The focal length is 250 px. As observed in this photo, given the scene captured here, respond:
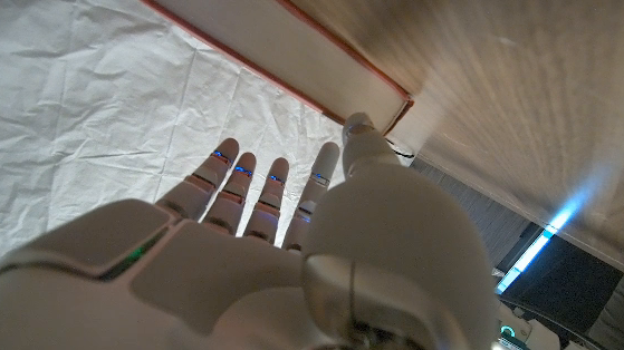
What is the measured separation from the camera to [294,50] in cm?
14.2

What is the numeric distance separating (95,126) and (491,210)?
6.839 ft

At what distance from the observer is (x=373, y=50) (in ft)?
0.44

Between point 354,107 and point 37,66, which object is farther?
point 37,66

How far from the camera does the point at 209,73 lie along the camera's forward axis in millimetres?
575

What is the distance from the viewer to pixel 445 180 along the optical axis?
1.93m

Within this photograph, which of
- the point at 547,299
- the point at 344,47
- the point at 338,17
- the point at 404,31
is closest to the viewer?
the point at 404,31

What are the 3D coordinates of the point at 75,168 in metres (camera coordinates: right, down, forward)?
(-0.522, -0.013, 0.505)

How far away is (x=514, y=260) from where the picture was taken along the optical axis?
160.8cm

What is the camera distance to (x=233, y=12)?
128 millimetres

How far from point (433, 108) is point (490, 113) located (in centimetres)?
5.1

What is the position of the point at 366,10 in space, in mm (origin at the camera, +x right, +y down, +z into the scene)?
(20, -58, 97)

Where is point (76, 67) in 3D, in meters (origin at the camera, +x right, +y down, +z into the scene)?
(-0.447, -0.189, 0.437)

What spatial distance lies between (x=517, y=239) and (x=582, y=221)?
1719 millimetres

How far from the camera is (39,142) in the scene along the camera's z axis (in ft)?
1.49

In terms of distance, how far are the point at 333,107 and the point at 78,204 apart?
26.87 inches

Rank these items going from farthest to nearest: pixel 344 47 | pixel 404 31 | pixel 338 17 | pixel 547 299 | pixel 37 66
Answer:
pixel 547 299, pixel 37 66, pixel 344 47, pixel 338 17, pixel 404 31

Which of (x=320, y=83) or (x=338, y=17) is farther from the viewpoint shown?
(x=320, y=83)

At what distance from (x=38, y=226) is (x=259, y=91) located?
0.59 m

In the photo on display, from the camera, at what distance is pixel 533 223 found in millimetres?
1612

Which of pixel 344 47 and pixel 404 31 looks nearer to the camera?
pixel 404 31

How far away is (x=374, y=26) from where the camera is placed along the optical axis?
105 millimetres

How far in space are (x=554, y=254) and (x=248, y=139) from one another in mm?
1803
